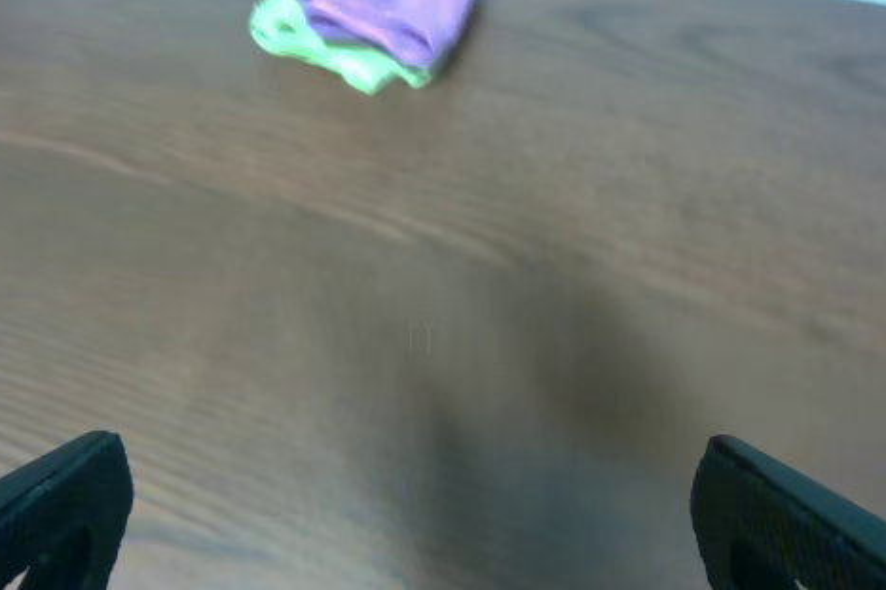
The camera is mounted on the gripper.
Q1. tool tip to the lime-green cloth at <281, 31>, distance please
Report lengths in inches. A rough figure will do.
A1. About 16 inches from the lime-green cloth at <281, 31>.

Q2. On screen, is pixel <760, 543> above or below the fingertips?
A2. In the picture, pixel <760, 543> is below the fingertips.

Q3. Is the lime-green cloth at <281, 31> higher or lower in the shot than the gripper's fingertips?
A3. In the shot, the lime-green cloth at <281, 31> appears higher than the gripper's fingertips.

